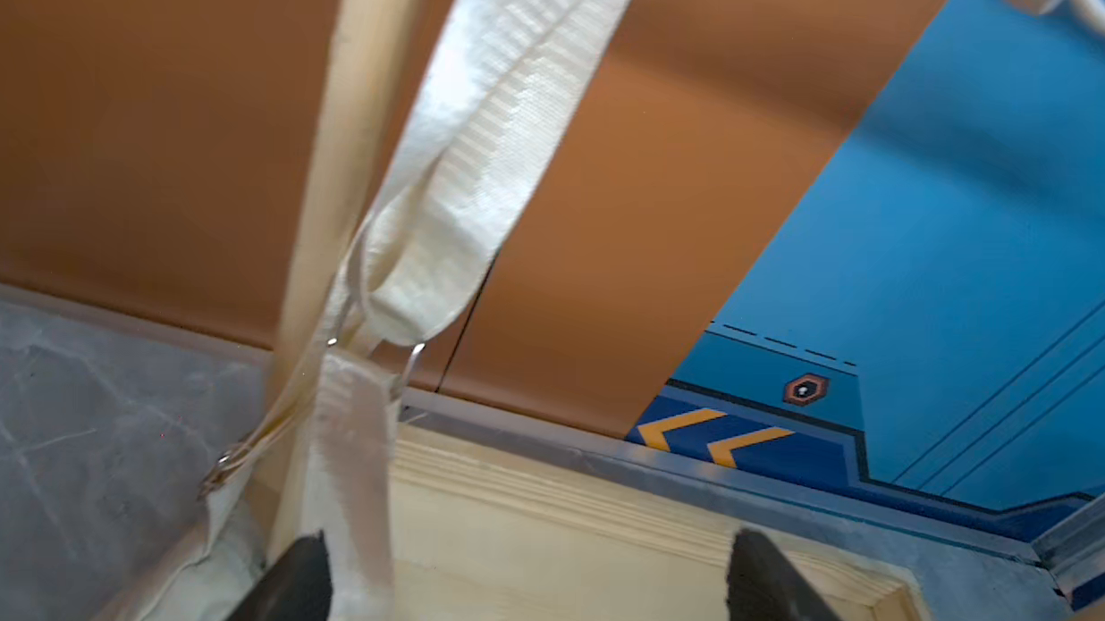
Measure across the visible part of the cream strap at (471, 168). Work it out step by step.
Real size: about 4.1 cm
Edges: (402, 132), (529, 199)
Size in pixels = sqrt((529 - 402)^2 + (199 - 132)^2) = 144 px
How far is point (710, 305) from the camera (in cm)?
52.1
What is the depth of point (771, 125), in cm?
42.3
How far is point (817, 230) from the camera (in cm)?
47.8
